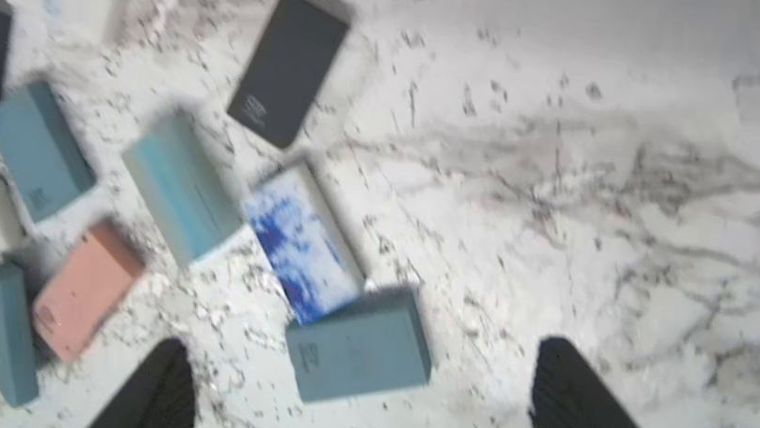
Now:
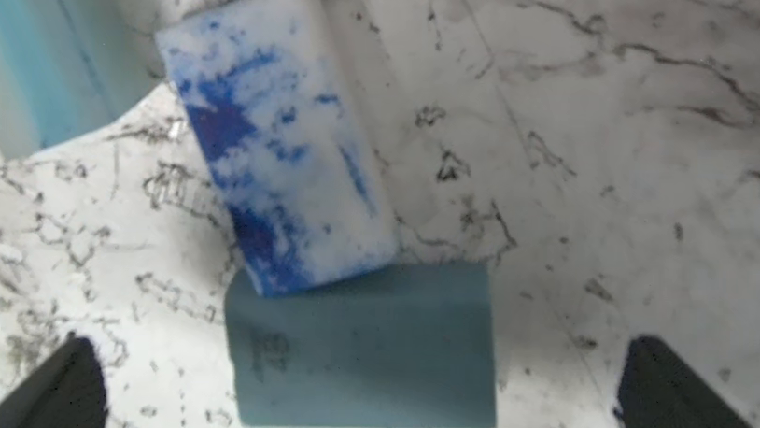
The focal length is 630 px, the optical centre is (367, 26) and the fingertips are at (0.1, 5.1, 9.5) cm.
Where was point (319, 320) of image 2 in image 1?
[330, 334]
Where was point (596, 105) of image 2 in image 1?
[444, 202]
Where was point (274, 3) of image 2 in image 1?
[286, 176]
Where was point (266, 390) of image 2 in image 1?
[310, 378]
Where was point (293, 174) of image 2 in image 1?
[306, 257]
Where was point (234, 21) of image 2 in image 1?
[271, 188]
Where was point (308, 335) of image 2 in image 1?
[326, 342]
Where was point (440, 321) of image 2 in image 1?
[390, 326]
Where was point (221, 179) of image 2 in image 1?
[275, 265]
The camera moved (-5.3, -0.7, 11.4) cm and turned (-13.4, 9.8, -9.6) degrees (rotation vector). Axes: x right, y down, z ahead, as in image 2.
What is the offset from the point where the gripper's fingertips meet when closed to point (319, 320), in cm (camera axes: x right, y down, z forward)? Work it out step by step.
Match in image 1: (330, 334)
Lens distortion: small, but non-square pixels can throw off triangulation
Depth ≈ 10.4 cm
Right of the camera ≈ -0.8 cm
Down from the camera ≈ 4.5 cm
From the fingertips = (right, down, depth) − fingertips = (-0.8, 4.5, 10.4) − (0.1, 5.1, 9.5) = (-0.9, -0.6, 0.9) cm
If I closed now, would that point be between the fingertips? maybe
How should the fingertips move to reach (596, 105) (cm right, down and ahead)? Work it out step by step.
Match in image 1: (444, 202)
Lens distortion: small
Without the rotation = (444, 202) rotated by (13.4, -9.8, 9.6) degrees = (318, 51)
Parallax in x = 318 − 596 = -278 px
Pixels from centre = 318 − 367 = -49 px
Depth = (focal length × move right − pixels from centre × move ahead) ÷ parallax = (630 × (-5.3) − (-49) × 11.4) ÷ (-278) = (-3339 − (-558.6)) ÷ (-278) = -2780.4 ÷ (-278) = 10.0 cm
Right of the camera = (x − centre x) × depth ÷ focal length = (596 − 367) × 10.0 ÷ 630 = 3.6 cm
Down from the camera = (y − centre y) × depth ÷ focal length = (105 − 26) × 10.0 ÷ 630 = 1.3 cm
From the fingertips = (right, down, depth) − fingertips = (3.6, 1.3, 10.0) − (0.1, 5.1, 9.5) = (3.5, -3.8, 0.5) cm
If I closed now, would that point be between the fingertips? no
